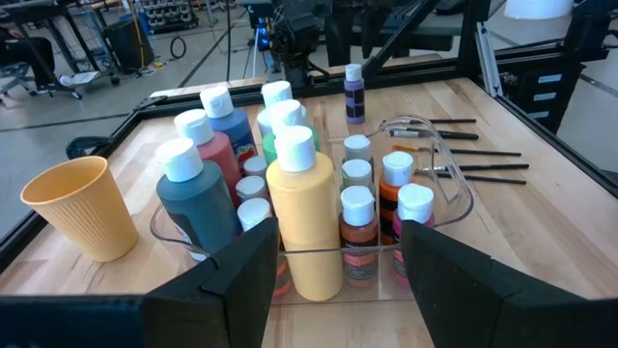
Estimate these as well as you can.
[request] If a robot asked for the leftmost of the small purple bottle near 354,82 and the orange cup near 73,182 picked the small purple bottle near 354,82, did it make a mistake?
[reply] Yes
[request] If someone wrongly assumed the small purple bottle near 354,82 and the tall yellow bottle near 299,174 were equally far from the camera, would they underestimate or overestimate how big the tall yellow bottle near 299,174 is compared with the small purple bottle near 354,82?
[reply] Overestimate
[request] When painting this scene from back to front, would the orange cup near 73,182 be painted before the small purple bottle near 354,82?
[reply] No
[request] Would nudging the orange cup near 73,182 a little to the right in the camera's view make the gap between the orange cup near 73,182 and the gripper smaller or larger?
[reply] Smaller
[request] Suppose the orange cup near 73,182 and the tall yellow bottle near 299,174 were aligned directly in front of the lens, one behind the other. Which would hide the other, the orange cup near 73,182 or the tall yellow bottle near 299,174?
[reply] The tall yellow bottle
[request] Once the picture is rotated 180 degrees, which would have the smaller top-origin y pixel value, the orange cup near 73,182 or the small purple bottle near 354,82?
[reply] The orange cup
